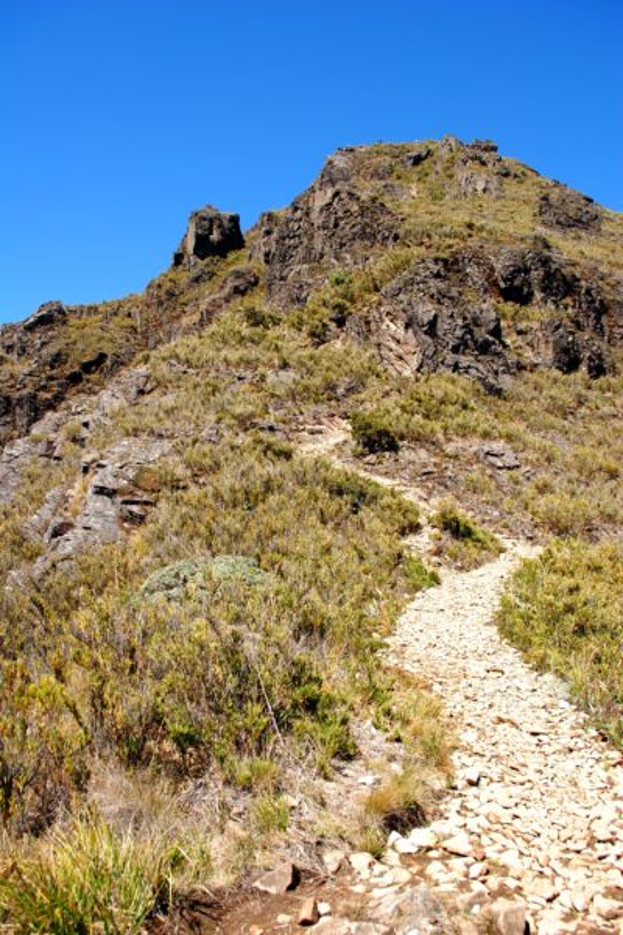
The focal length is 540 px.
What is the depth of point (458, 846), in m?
3.836
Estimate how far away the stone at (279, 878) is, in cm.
344.0
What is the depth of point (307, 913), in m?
3.137
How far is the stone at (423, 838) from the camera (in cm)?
393.8
